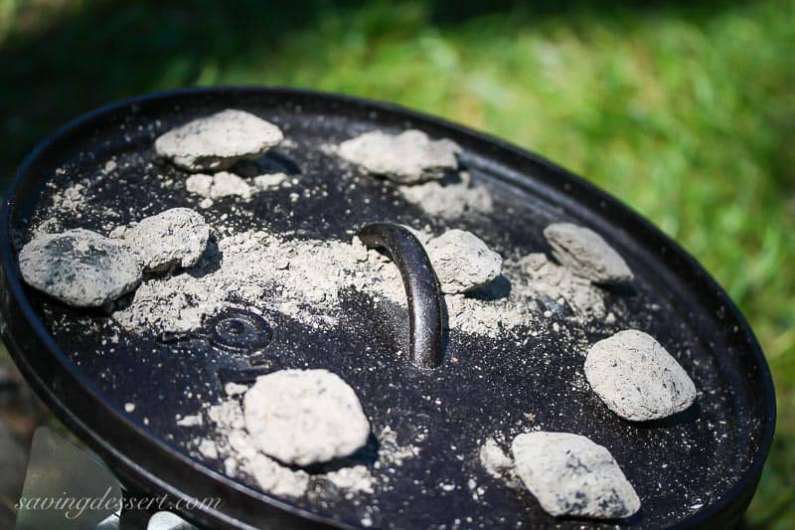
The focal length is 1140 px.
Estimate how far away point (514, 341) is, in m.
0.420
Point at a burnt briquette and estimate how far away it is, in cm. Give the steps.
Position in the image: (218, 140)
Endpoints: (156, 150), (280, 130)
Apparent span = √((280 − 156)² + (150 − 130)²) = 126 px
Actual span ≈ 4.9 cm
Depth = focal length × actual span / apparent span = 1140 × 4.9 / 126 = 44.3 cm
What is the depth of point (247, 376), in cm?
37.3
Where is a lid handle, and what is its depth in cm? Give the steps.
Position in the image: (413, 288)
Endpoints: (390, 223), (439, 364)
Apparent span = √((439 − 390)² + (364 − 223)²) = 149 px
Actual span ≈ 5.2 cm
Depth = focal length × actual span / apparent span = 1140 × 5.2 / 149 = 39.8 cm
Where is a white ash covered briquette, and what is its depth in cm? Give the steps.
Position in the image: (573, 476)
Endpoints: (512, 444), (638, 509)
Apparent span = √((638 − 512)² + (509 − 444)²) = 142 px
Actual span ≈ 4.5 cm
Depth = focal length × actual span / apparent span = 1140 × 4.5 / 142 = 36.1 cm
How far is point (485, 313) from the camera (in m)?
0.426
